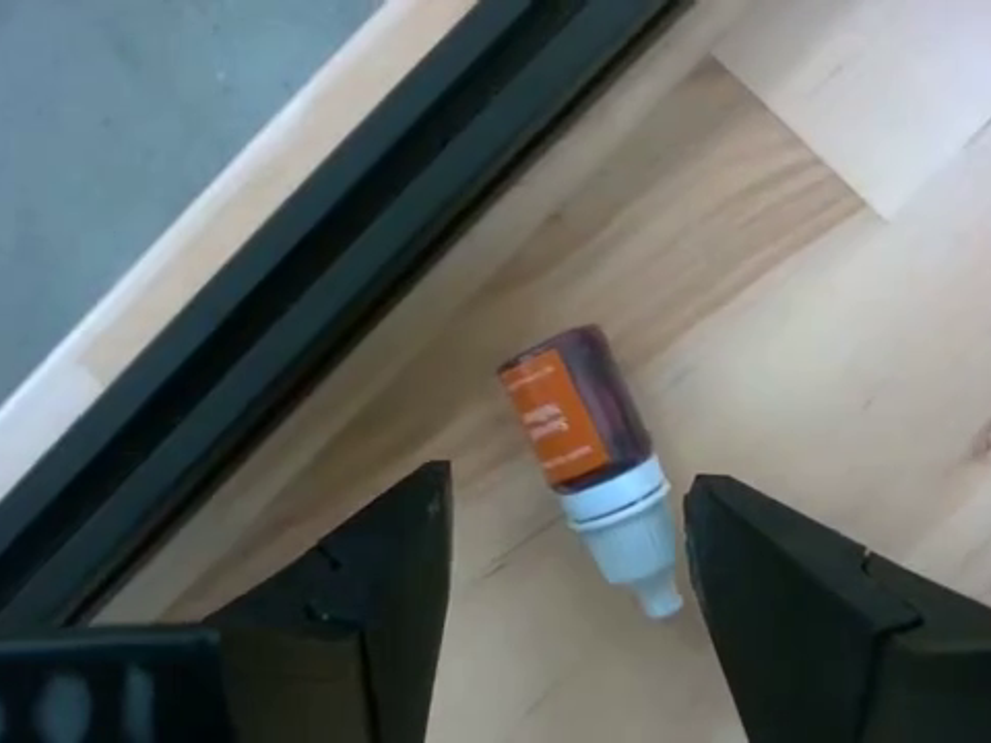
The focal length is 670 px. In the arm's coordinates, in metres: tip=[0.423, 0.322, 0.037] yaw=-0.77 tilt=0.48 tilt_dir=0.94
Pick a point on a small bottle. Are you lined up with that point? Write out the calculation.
Small bottle: at (587, 459)
Where the gripper would land: (577, 494)
Error right in the picture ≈ 0.002 m
Error up in the picture ≈ 0.006 m
Picture right, in the arm's axes = (cos(yaw), sin(yaw)) = (cos(-0.77), sin(-0.77)) = (0.718, -0.696)
Picture up, in the arm's axes = (-sin(yaw), cos(yaw)) = (0.696, 0.718)
Move = error right * picture right + error up * picture up = 0.002 * (0.718, -0.696) + 0.006 * (0.696, 0.718) = (0.006, 0.003) m
Goal = tip + move = (0.423, 0.322) + (0.006, 0.003) = (0.429, 0.325) m
Distance to move = sqrt(0.006^2 + 0.003^2) = 0.007 m
Lined up (within 0.02 m)? 0.007 < 0.02, so yes
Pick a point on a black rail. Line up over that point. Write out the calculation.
Black rail: at (325, 246)
Where the gripper would land: (577, 494)
Error right in the picture ≈ -0.040 m
Error up in the picture ≈ 0.040 m
Picture right, in the arm's axes = (cos(yaw), sin(yaw)) = (cos(-0.77), sin(-0.77)) = (0.718, -0.696)
Picture up, in the arm's axes = (-sin(yaw), cos(yaw)) = (0.696, 0.718)
Move = error right * picture right + error up * picture up = -0.040 * (0.718, -0.696) + 0.040 * (0.696, 0.718) = (-0.001, 0.057) m
Goal = tip + move = (0.423, 0.322) + (-0.001, 0.057) = (0.422, 0.379) m
Distance to move = sqrt((-0.001)^2 + 0.057^2) = 0.057 m
Already lined up (within 0.02 m)? 0.057 >= 0.02, so no
